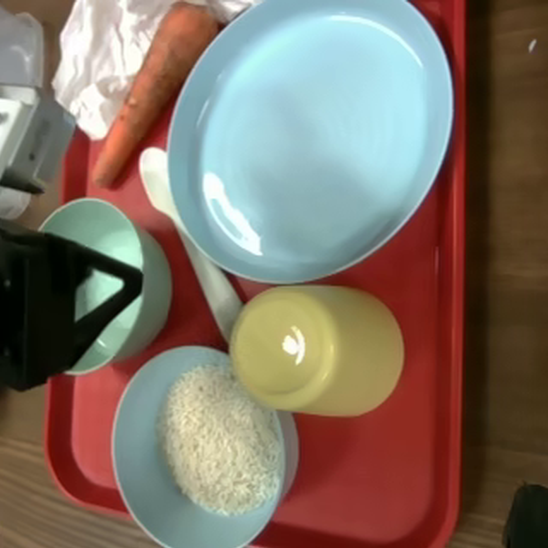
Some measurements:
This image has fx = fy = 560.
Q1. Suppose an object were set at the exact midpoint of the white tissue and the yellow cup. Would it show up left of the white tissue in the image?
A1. No

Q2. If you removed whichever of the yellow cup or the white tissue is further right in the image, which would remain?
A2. The white tissue

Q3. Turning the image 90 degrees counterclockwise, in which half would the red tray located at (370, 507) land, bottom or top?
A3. Top

